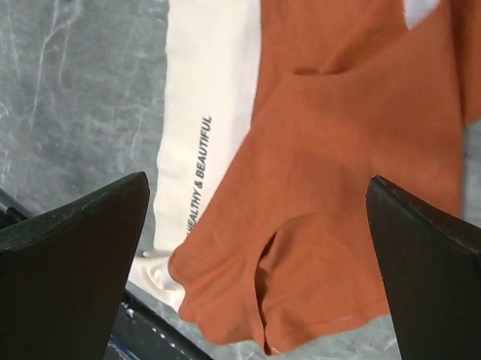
Operator: How far forward is the orange fabric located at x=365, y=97, measured from the fingertips along where the gripper points? [centimetres] Format: JSON
Robot: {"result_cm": 5.2}
Operator: Sideways distance, fingertips to the orange fabric? [centimetres] Format: JSON Count right as positive.
Robot: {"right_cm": 5.2}
